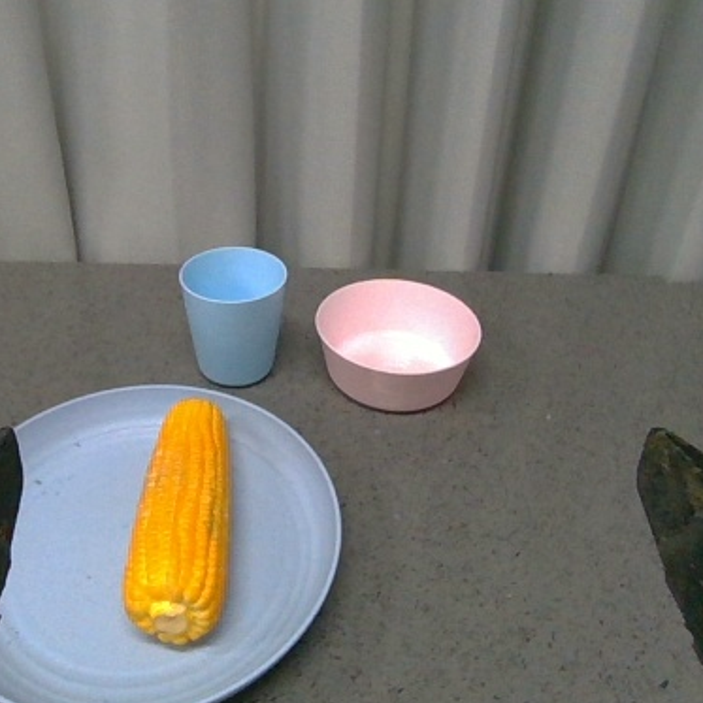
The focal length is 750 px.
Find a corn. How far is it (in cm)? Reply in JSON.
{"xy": [174, 581], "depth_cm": 35.6}
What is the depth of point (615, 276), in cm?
70.1
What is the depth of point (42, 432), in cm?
48.3
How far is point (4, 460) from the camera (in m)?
0.093
